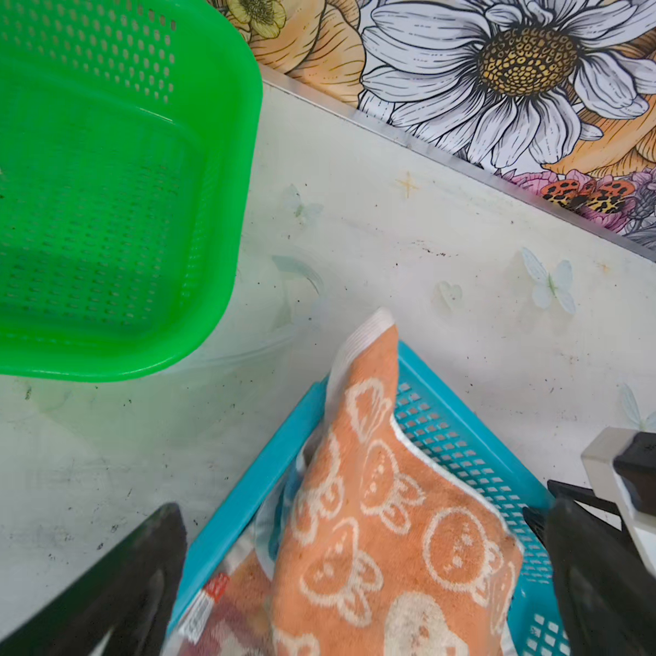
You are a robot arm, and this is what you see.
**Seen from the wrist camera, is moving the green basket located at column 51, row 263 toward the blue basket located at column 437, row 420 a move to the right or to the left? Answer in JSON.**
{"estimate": "right"}

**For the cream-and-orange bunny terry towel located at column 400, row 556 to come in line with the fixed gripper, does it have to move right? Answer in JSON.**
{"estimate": false}

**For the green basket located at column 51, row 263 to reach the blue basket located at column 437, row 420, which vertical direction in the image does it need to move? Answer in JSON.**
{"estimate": "down"}

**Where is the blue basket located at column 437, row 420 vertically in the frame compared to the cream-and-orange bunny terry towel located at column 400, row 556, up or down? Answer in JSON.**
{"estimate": "up"}

